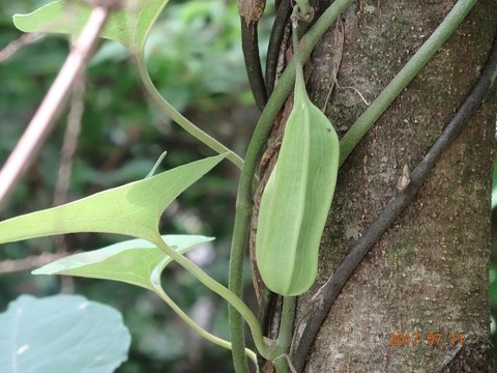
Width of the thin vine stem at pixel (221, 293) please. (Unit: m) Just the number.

0.003

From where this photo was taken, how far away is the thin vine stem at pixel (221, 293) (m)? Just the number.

0.364

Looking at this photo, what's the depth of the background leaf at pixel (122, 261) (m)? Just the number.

0.408

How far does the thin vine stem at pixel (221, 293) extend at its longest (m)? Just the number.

0.054

